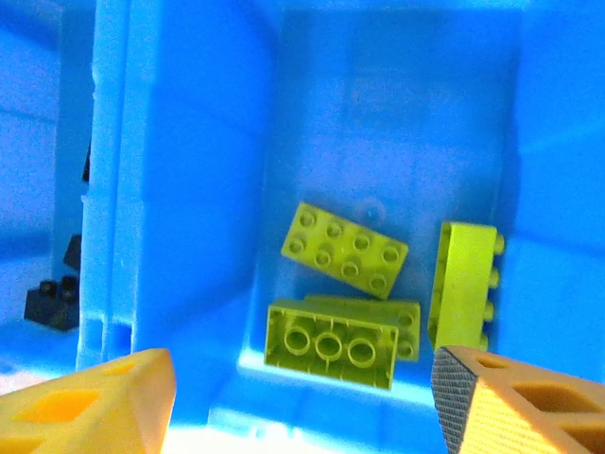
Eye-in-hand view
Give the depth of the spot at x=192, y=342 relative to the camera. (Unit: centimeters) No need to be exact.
16 centimeters
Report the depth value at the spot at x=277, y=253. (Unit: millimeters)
221 millimeters
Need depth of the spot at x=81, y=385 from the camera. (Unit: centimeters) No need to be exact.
7 centimeters
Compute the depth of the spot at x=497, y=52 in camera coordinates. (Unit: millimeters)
186 millimeters
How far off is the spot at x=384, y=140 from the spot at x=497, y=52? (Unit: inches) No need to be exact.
3 inches
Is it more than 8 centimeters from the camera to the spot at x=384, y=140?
yes
